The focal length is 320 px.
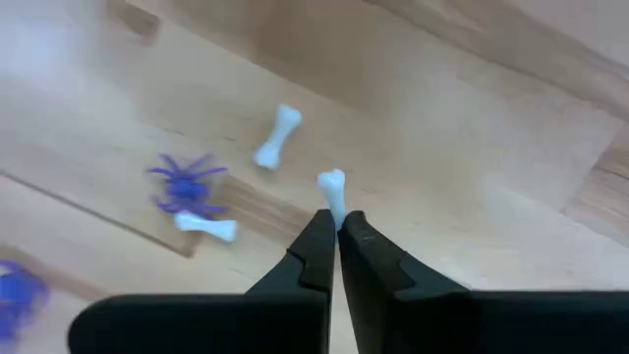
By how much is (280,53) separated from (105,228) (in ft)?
0.349

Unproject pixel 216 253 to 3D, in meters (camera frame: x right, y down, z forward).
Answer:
(-0.041, 0.034, 0.139)

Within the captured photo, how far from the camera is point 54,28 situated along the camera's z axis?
11.9 cm

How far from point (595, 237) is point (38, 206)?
0.773 feet

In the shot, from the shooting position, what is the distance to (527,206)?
0.127 m

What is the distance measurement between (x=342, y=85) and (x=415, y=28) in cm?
3.2

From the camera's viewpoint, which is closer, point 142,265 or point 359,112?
point 359,112

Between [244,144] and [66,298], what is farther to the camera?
[66,298]

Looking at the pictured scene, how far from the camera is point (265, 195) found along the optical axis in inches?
5.17

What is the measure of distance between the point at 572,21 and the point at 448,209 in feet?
0.261

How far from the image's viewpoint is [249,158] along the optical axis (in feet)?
0.420

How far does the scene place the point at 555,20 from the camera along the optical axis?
11.1cm

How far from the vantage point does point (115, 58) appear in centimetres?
12.1

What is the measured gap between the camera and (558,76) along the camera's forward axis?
0.115 metres

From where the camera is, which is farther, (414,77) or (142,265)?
(142,265)

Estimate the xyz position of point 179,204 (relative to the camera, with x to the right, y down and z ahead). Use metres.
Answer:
(-0.056, 0.012, 0.133)

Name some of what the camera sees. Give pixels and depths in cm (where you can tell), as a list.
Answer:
- purple spider [184,184]: 13.1 cm
- small white plastic bone [333,192]

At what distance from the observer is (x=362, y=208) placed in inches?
5.15
